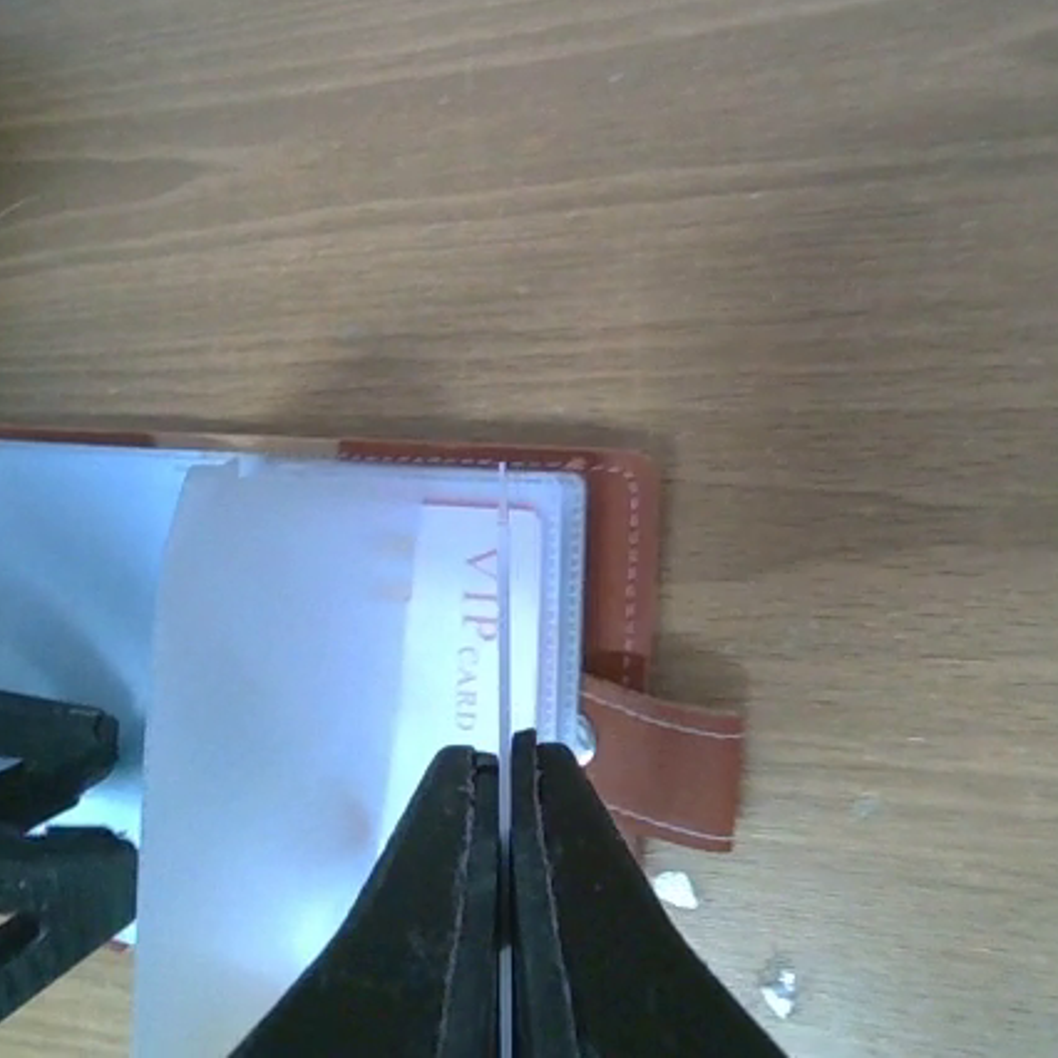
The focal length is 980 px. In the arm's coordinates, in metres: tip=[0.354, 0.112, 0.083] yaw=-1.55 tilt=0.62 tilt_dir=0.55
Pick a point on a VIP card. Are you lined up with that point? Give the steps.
VIP card: pixel (478, 602)
Going straight down, the gripper lands at: (649, 690)
Offset right in the picture ≈ -0.020 m
Offset up in the picture ≈ 0.015 m
Picture right, in the arm's axes = (cos(yaw), sin(yaw)) = (cos(-1.55), sin(-1.55)) = (0.021, -1.000)
Picture up, in the arm's axes = (-sin(yaw), cos(yaw)) = (1.000, 0.021)
Move = offset right × picture right + offset up × picture up = -0.020 × (0.021, -1.000) + 0.015 × (1.000, 0.021) = (0.015, 0.020) m
Target = tip + move = (0.354, 0.112) + (0.015, 0.020) = (0.369, 0.132) m
Length of the move = √(0.015² + 0.020²) = 0.025 m
Lined up (within 0.02 m)? 0.025 ≥ 0.02, so no
